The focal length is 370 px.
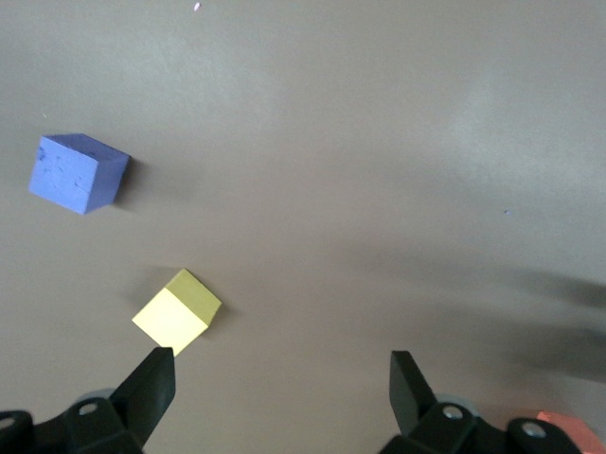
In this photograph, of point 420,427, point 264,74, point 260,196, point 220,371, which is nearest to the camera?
point 420,427

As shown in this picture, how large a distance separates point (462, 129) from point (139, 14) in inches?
14.14

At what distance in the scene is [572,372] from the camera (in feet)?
1.571

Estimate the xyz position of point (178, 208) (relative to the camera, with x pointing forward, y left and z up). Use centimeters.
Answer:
(43.0, 14.9, 2.6)

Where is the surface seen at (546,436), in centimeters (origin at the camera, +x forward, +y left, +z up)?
(9.3, -6.2, -5.3)

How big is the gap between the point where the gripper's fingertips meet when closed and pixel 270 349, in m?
0.332

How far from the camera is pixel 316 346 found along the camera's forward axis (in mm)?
478

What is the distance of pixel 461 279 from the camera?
0.446 meters

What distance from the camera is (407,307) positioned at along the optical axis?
45.9cm

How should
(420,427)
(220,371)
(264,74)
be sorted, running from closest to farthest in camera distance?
1. (420,427)
2. (264,74)
3. (220,371)

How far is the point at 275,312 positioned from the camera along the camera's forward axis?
0.465 metres

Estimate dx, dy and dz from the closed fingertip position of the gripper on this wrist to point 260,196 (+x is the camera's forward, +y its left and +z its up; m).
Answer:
(0.259, 0.042, 0.102)

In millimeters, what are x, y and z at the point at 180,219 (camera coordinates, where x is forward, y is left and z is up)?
(434, 149, 13)

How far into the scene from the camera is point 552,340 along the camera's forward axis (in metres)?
0.467

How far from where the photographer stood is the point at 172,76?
15.31 inches

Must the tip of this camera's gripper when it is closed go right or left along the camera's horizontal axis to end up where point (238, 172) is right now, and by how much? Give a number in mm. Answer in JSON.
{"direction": "left", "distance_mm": 66}

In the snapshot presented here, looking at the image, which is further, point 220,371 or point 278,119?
point 220,371

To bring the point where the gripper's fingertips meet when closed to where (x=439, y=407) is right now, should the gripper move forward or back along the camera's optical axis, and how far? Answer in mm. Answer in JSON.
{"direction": "back", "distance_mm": 55}

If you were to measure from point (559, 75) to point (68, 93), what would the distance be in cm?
52.3

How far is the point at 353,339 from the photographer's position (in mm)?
473

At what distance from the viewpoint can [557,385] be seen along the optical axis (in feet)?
1.592

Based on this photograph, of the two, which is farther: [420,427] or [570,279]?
[570,279]

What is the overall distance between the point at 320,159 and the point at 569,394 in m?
0.459

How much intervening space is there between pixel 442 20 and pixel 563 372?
461 mm

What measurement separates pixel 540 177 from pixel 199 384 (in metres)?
0.499

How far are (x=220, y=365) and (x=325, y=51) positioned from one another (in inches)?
15.98

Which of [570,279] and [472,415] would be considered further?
[570,279]
